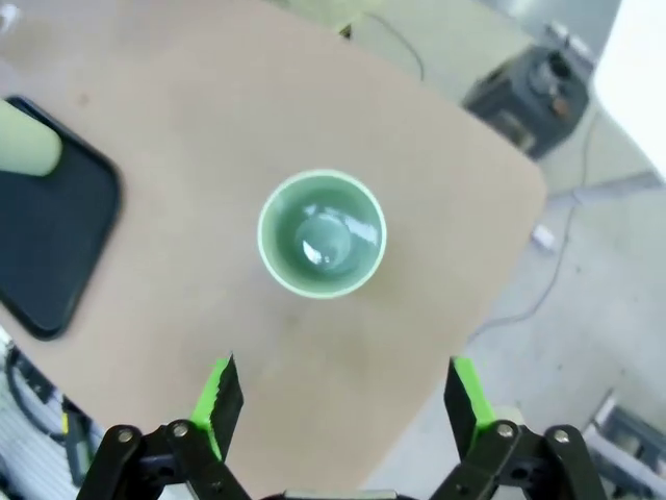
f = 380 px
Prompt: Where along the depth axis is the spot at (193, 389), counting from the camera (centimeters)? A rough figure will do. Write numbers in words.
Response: forty-one centimetres

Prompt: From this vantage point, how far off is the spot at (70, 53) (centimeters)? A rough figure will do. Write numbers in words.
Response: forty centimetres

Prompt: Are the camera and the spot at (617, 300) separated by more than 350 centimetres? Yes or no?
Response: no

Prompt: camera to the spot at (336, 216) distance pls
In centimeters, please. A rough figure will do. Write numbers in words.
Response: forty centimetres

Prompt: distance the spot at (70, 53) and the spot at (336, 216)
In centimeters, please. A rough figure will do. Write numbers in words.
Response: forty-eight centimetres

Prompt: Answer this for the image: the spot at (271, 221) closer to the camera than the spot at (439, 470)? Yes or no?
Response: yes

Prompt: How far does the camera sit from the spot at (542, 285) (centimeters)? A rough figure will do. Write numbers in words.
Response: one hundred forty centimetres

